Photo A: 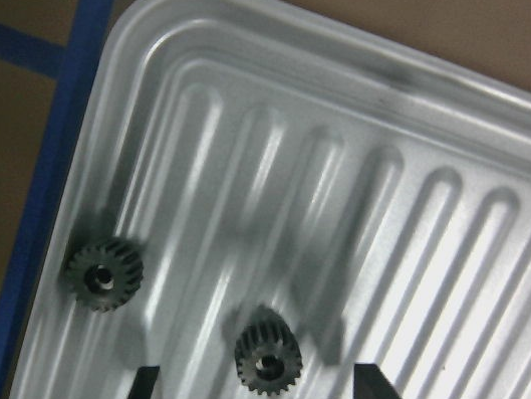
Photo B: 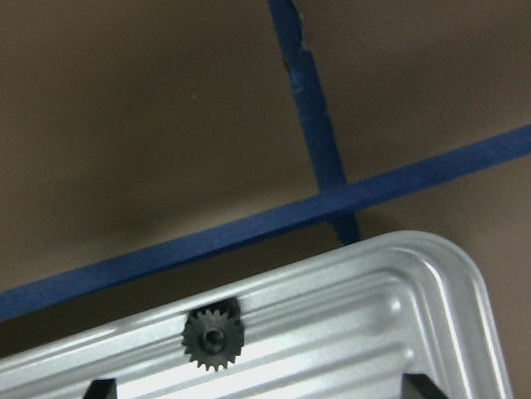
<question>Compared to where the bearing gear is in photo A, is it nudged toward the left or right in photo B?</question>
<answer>Right.</answer>
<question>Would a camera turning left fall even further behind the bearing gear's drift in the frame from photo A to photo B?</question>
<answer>Yes.</answer>
